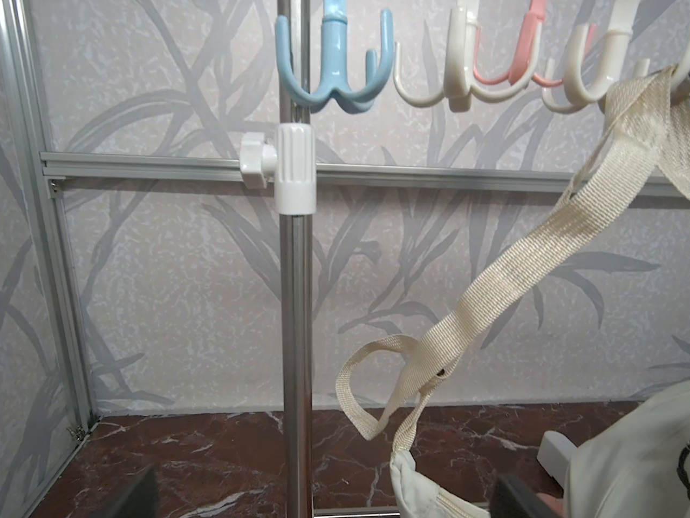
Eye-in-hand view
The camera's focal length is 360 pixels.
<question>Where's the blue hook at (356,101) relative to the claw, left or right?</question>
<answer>I'm going with right.</answer>
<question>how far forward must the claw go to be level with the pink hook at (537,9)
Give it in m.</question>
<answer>0.204 meters from the fingertips.</answer>
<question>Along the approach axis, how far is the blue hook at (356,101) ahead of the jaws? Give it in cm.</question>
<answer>Around 17.0 centimeters forward.</answer>
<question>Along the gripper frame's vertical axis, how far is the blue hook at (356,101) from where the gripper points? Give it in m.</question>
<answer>It's 0.083 meters up in the gripper's frame.</answer>
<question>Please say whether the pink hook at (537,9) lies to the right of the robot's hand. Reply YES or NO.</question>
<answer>YES</answer>
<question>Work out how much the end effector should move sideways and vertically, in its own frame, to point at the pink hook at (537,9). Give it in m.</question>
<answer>Shift 0.129 meters right and 0.130 meters up.</answer>
